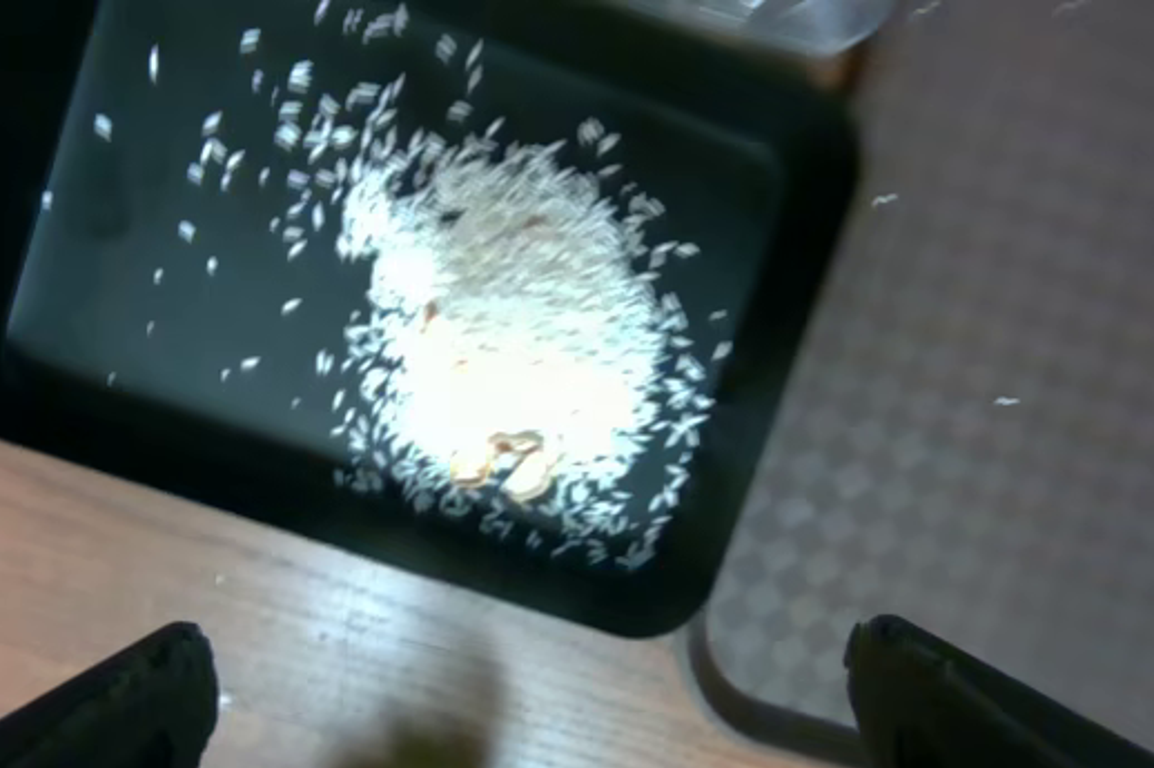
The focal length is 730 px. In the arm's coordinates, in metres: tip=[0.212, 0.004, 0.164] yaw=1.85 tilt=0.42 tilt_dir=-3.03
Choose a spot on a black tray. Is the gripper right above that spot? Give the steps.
Black tray: at (10, 335)
Where the gripper would land: (490, 474)
Gap right in the image: about -0.172 m
Gap up in the image: about 0.050 m
Image right, in the arm's axes = (cos(yaw), sin(yaw)) = (cos(1.85), sin(1.85)) = (-0.276, 0.961)
Image up, in the arm's axes = (-sin(yaw), cos(yaw)) = (-0.961, -0.276)
Move = gap right * image right + gap up * image up = -0.172 * (-0.276, 0.961) + 0.050 * (-0.961, -0.276) = (-0.001, -0.179) m
New position = tip + move = (0.212, 0.004) + (-0.001, -0.179) = (0.211, -0.175) m
Distance to move = sqrt((-0.001)^2 + (-0.179)^2) = 0.179 m
Lined up (within 0.02 m)? 0.179 >= 0.02, so no
